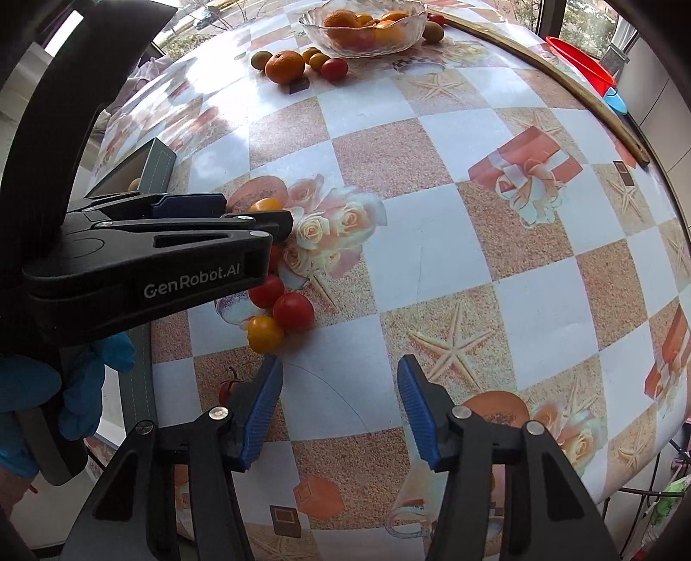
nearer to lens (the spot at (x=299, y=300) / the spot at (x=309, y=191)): The spot at (x=299, y=300).
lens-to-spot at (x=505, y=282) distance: 12.5 cm.
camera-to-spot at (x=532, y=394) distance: 11.0 cm.
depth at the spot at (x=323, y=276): 15.1 cm.
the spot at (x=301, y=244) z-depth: 15.7 cm.
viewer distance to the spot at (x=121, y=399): 13.5 cm.
